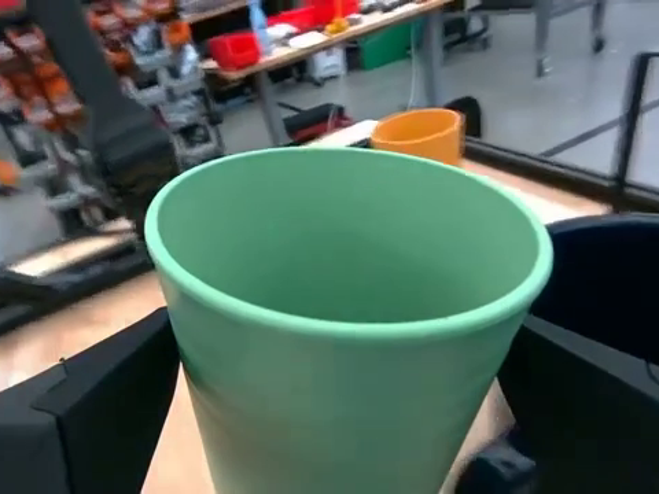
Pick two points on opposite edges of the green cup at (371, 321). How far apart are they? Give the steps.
Actual size ≈ 6.1 cm
Endpoints: (172, 321), (521, 321)
Size in pixels = 521 − 172 = 349 px
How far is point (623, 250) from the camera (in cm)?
16.9
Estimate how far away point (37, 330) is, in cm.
45.9
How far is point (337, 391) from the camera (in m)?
0.069
